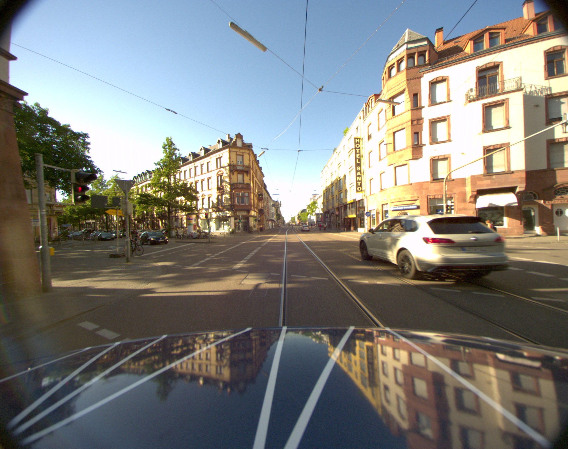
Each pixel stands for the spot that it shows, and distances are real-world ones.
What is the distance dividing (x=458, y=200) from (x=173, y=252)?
24338 mm

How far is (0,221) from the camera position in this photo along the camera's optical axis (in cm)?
429

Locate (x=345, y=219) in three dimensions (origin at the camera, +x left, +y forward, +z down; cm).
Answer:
(-1166, 3832, -135)

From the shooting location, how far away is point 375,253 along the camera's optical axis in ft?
23.0

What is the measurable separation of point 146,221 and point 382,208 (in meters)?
64.9

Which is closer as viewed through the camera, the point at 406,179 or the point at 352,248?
the point at 352,248

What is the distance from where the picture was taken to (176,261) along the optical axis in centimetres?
1042

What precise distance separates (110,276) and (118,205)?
407 centimetres

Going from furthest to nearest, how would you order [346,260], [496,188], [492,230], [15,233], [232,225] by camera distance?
1. [232,225]
2. [496,188]
3. [346,260]
4. [15,233]
5. [492,230]

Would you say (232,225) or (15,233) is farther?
(232,225)

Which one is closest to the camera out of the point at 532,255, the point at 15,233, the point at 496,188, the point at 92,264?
the point at 532,255

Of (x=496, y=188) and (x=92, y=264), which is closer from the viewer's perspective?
(x=92, y=264)

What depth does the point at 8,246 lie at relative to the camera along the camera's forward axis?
14.3 feet

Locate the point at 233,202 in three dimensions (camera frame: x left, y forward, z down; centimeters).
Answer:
(960, 3710, -442)

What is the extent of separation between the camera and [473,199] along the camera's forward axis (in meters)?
17.1

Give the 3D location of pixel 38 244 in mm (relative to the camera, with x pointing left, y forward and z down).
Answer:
(6103, 4938, 437)

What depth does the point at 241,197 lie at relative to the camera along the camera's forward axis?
36955 millimetres

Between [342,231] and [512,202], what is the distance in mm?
22832

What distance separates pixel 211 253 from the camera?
41.6 ft

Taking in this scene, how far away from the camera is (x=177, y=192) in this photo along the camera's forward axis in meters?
33.9

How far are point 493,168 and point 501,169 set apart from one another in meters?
0.49

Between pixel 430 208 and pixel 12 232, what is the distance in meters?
24.3

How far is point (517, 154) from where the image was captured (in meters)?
15.6
